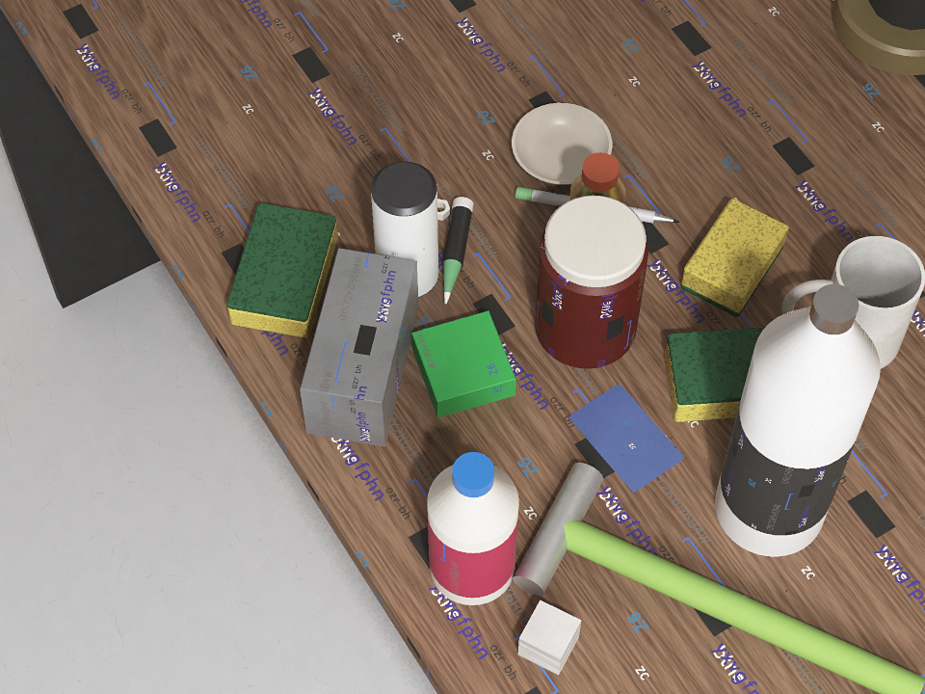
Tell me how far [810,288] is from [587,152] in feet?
0.879

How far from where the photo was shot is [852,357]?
1278 mm

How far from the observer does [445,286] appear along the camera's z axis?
1611 millimetres

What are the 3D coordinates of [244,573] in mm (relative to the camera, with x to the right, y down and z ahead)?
(-271, 282, 2353)

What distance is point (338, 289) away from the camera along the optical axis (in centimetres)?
153.4

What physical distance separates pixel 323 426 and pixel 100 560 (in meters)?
0.914

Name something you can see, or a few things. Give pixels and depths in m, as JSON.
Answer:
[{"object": "mug", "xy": [875, 284], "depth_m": 1.588}, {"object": "bottle", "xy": [797, 424], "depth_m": 1.312}]

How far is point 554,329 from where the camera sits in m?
1.544

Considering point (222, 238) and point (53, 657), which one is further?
point (53, 657)

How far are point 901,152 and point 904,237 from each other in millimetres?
91

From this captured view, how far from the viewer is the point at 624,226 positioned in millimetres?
1487

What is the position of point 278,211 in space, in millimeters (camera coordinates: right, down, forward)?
(-157, -116, 1624)

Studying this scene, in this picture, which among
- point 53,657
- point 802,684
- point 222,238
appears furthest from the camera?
point 53,657

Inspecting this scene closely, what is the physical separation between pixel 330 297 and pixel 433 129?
9.85 inches

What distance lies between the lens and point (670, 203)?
166.8cm

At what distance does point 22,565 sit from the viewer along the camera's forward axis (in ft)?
7.738

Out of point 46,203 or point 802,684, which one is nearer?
point 802,684

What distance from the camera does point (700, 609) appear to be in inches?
57.58
